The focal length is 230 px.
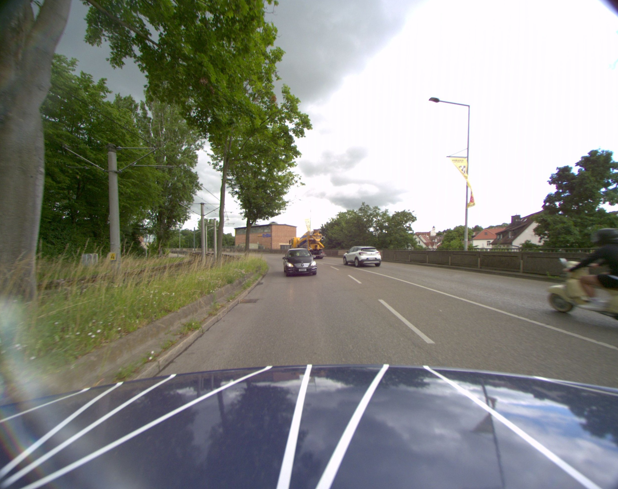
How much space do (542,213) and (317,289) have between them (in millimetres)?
16499

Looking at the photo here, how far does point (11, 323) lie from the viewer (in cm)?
266

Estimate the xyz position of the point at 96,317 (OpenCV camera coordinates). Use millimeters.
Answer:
(-2902, 996, 3096)

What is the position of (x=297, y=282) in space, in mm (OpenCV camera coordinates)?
(-567, 1868, 11135)

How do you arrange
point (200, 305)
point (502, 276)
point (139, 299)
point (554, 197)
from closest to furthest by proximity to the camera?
point (139, 299), point (200, 305), point (502, 276), point (554, 197)

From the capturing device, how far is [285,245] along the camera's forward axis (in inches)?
2996

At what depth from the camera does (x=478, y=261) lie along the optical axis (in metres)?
11.7

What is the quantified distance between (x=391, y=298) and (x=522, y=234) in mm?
43776

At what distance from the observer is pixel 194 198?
44190 millimetres

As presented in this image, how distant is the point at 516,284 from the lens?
8716 mm

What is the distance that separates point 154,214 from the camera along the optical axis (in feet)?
116

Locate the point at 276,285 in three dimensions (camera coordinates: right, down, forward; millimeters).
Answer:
(-1521, 1935, 10563)

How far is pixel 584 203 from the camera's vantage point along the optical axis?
1356 cm

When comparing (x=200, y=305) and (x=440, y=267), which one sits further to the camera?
(x=440, y=267)

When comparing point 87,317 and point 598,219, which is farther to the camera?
point 598,219

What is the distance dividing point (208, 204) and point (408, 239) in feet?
81.9

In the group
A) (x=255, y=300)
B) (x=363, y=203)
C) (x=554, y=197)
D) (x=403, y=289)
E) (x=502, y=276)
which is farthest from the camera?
(x=363, y=203)

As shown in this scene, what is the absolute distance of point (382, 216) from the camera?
115 feet

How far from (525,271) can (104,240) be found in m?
32.4

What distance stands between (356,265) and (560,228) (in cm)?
1170

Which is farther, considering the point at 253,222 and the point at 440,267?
the point at 253,222

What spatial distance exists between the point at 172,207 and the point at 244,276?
34858 mm

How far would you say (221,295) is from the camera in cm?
669
